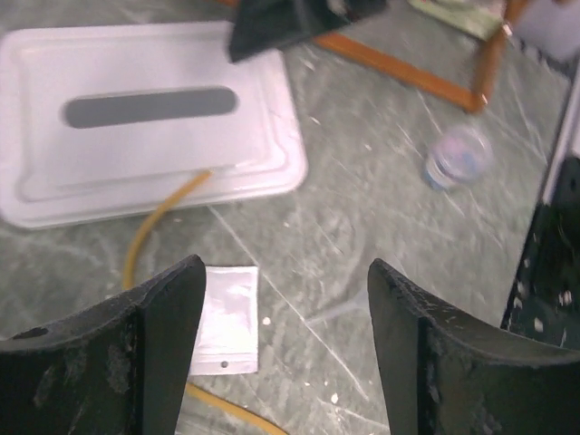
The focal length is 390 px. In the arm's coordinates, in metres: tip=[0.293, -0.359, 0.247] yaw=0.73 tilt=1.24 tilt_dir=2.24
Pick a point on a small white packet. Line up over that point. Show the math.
Small white packet: pixel (227, 337)
Where the gripper would land: (253, 321)
Offset right in the picture ≈ -0.023 m
Offset up in the picture ≈ -0.015 m
Picture right, in the arm's axes = (cos(yaw), sin(yaw)) = (cos(0.73), sin(0.73)) = (0.745, 0.667)
Picture up, in the arm's axes = (-sin(yaw), cos(yaw)) = (-0.667, 0.745)
Move = offset right × picture right + offset up × picture up = -0.023 × (0.745, 0.667) + (-0.015) × (-0.667, 0.745) = (-0.007, -0.027) m
Target = tip + move = (0.293, -0.359) + (-0.007, -0.027) = (0.286, -0.386) m
Length of the move = √((-0.007)² + (-0.027)²) = 0.028 m
Already lined up (within 0.02 m)? 0.028 ≥ 0.02, so no
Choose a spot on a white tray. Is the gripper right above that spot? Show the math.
White tray: pixel (101, 149)
Where the gripper would land: (253, 321)
Offset right in the picture ≈ -0.155 m
Offset up in the picture ≈ 0.156 m
Picture right, in the arm's axes = (cos(yaw), sin(yaw)) = (cos(0.73), sin(0.73)) = (0.745, 0.667)
Picture up, in the arm's axes = (-sin(yaw), cos(yaw)) = (-0.667, 0.745)
Move = offset right × picture right + offset up × picture up = -0.155 × (0.745, 0.667) + 0.156 × (-0.667, 0.745) = (-0.220, 0.013) m
Target = tip + move = (0.293, -0.359) + (-0.220, 0.013) = (0.073, -0.346) m
Length of the move = √((-0.220)² + 0.013²) = 0.220 m
Lined up (within 0.02 m)? 0.220 ≥ 0.02, so no
